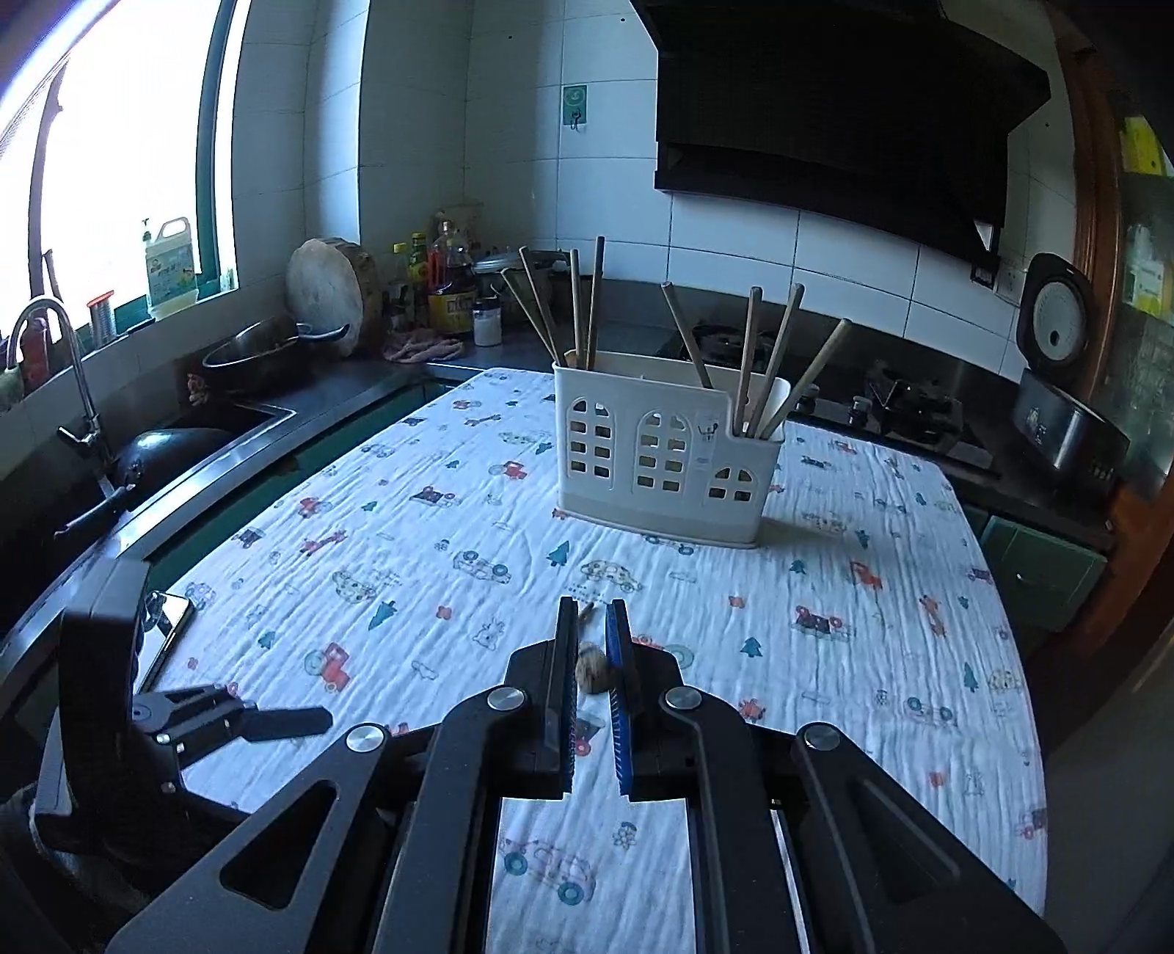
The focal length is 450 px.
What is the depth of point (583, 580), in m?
0.36
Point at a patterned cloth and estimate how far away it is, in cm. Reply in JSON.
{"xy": [385, 594], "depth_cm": 33.4}
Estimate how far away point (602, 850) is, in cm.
18.4
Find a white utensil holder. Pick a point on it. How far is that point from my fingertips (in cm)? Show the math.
Where the fingertips would meet: at (588, 624), depth ≈ 12.9 cm
White utensil holder: at (650, 452), depth ≈ 36.3 cm
Forward = object depth - fingertip depth = 36.3 - 12.9 = 23.4 cm
Right of the fingertips ≈ 5.2 cm
Down from the fingertips ≈ -7.5 cm
Distance = √(forward² + right² + down²) = √(23.4² + 5.2² + (-7.5)²) = 25.1 cm
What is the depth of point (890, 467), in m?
0.53
